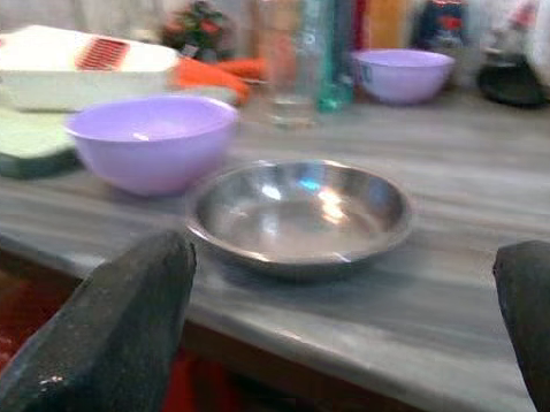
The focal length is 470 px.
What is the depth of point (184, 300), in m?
0.097
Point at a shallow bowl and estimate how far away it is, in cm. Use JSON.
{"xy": [299, 213], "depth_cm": 36.6}
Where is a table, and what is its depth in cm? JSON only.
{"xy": [455, 267], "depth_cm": 30.9}
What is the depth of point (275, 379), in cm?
27.3
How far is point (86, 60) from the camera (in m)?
0.585
